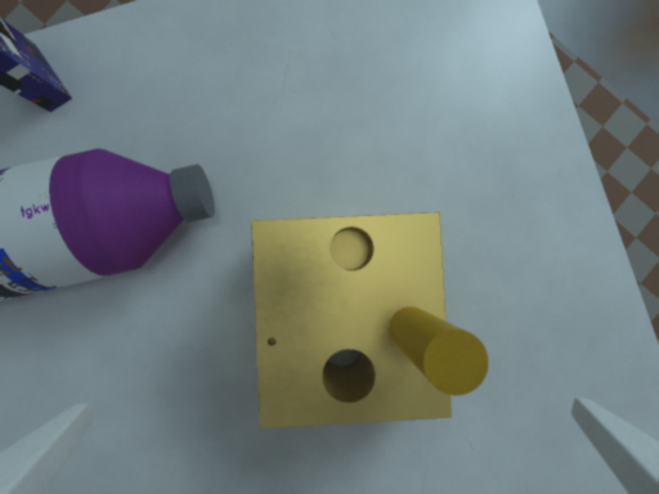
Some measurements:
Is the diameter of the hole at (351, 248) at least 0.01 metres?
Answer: Yes.
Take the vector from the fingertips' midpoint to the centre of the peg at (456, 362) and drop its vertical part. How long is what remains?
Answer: Roughly 0.04 metres.
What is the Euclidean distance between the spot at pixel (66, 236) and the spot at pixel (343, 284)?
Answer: Roughly 0.13 metres.
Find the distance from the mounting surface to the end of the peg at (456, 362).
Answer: Roughly 0.06 metres.
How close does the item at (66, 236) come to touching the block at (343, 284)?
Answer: Roughly 0.03 metres.
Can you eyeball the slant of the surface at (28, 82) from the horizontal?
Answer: Roughly 90 deg.
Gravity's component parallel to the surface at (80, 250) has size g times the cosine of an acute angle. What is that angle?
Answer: Roughly 51 deg.
